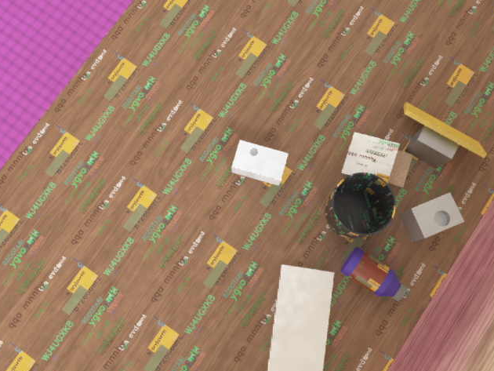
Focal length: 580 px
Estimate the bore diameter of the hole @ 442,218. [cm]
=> 2.8 centimeters
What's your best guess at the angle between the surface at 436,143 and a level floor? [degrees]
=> 0 degrees
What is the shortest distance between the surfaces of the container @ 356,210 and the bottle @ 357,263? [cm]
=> 1.5 centimeters
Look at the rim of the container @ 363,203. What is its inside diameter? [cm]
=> 10.4 centimeters
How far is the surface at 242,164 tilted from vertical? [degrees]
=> 89 degrees
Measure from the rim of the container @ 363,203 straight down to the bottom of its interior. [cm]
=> 10.7 centimeters
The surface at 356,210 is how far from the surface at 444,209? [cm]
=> 15.8 centimeters
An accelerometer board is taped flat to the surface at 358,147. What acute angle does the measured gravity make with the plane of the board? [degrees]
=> 77 degrees
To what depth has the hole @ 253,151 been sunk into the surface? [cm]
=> 0.9 centimeters
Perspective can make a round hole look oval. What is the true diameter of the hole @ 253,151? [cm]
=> 1.5 centimeters
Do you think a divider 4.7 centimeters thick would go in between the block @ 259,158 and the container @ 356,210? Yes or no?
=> Yes
